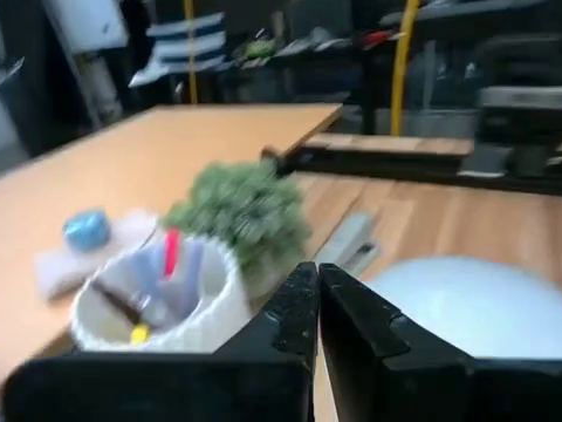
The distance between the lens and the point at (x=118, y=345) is 0.21 m.
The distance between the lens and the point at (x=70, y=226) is 0.54 m.
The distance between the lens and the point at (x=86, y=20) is 3.55 m.
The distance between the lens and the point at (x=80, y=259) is 0.53 m.
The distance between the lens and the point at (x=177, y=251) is 0.31 m.
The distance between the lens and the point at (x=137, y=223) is 0.60 m.
